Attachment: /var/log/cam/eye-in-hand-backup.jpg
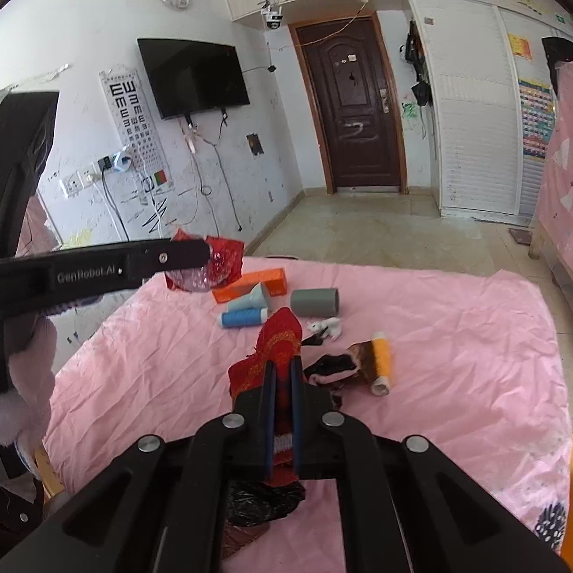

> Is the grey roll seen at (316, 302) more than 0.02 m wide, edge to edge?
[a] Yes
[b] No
a
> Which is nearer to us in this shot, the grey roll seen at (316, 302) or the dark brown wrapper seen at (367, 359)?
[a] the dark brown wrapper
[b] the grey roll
a
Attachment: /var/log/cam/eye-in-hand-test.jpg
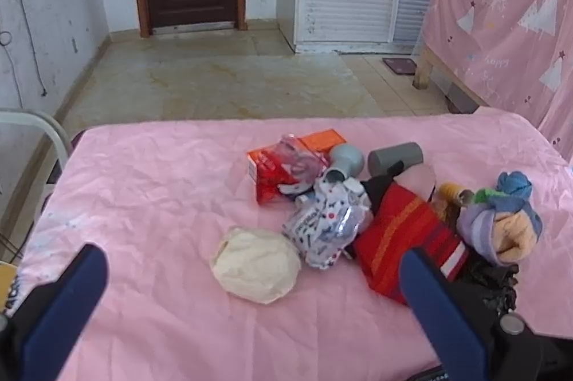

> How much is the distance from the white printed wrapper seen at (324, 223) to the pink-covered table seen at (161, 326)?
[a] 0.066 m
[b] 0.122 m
b
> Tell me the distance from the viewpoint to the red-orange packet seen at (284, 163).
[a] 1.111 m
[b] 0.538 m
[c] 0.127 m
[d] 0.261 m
d
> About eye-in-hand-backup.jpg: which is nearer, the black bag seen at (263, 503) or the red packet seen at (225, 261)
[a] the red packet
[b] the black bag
b
